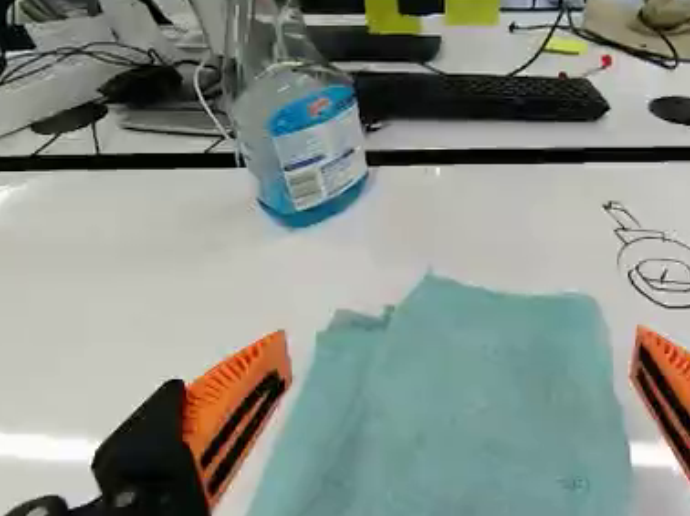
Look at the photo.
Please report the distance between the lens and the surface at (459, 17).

57.7 cm

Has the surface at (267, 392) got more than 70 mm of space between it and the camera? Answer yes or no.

yes

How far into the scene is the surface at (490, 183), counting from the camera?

44.8 cm

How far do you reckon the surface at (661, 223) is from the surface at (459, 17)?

40.0 cm

